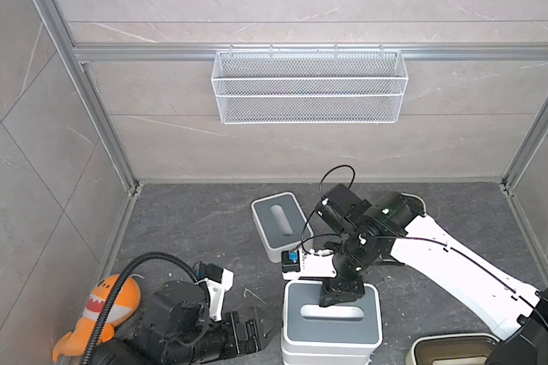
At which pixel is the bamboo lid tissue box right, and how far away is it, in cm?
(291, 356), 80.1 cm
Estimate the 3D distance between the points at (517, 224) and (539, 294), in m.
0.752
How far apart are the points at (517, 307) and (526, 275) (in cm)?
64.3
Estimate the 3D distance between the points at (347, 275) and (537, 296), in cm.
28.2
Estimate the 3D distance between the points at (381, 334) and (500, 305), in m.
0.288
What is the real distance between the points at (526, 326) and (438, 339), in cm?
42.8
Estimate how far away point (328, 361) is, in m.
0.815
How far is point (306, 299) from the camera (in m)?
0.751
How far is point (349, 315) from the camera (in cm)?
80.4
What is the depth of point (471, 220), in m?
1.146
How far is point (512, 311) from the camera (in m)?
0.468
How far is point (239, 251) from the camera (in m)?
1.069
